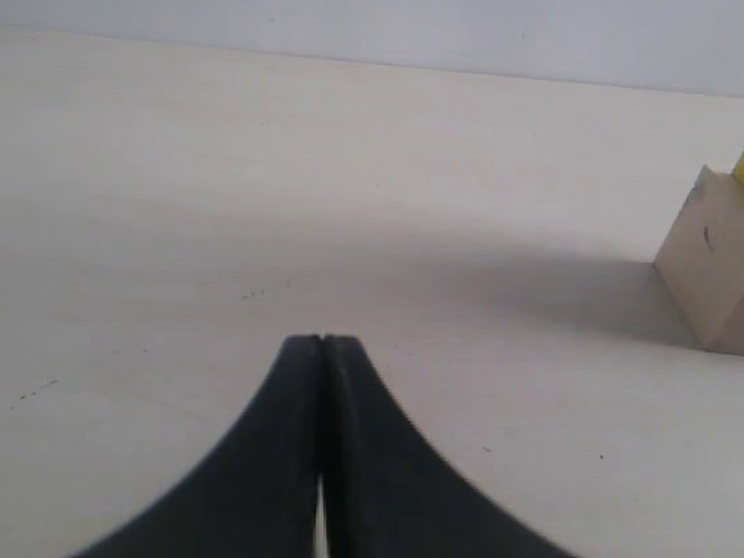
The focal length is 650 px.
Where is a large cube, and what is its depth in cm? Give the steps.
Location: (708, 267)
Edge pixels: (700, 171), (700, 343)
Size in the image = 343 - 171 = 172 px
True size ≈ 10.4 cm
Depth = focal length × true size / size in the image = 650 × 10.4 / 172 = 39.3 cm
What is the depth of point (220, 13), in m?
0.648
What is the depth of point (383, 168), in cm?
50.9
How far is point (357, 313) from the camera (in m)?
0.378
